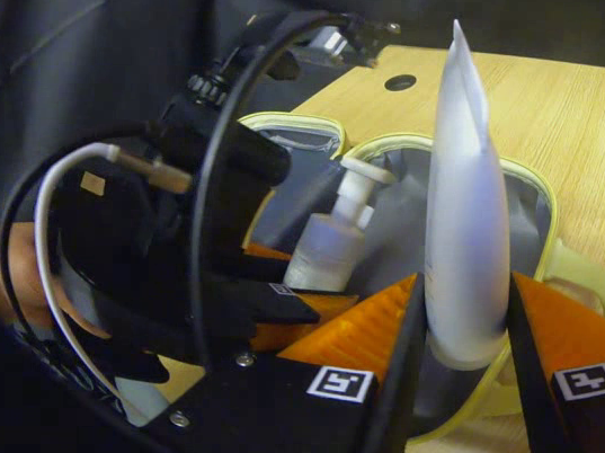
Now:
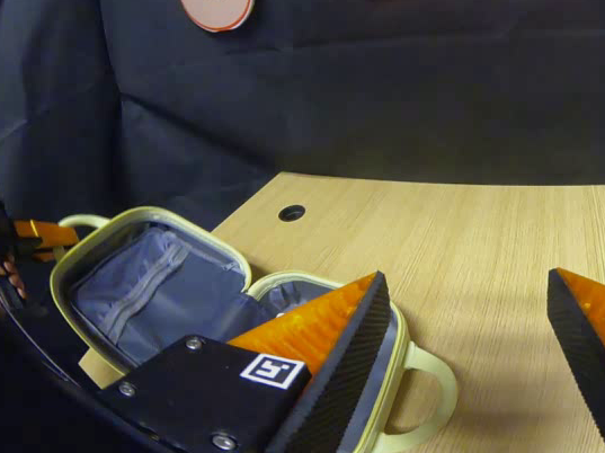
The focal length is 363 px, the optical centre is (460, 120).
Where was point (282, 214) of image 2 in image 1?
[388, 84]
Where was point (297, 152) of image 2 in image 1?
[414, 15]
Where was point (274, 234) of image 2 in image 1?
[379, 103]
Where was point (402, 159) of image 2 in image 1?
[541, 30]
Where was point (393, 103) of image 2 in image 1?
out of view
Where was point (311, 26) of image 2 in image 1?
out of view
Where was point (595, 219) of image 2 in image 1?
out of view
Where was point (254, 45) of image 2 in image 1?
out of view
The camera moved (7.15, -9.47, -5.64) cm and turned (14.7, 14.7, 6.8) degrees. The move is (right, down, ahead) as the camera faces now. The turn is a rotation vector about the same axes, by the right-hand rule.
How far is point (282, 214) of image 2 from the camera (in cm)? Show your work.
Match in image 1: (388, 84)
Lens distortion: too large to triangulate
Estimated depth ~ 59.4 cm
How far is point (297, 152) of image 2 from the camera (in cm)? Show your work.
Match in image 1: (414, 15)
Lens distortion: too large to triangulate
Estimated depth ~ 64.8 cm
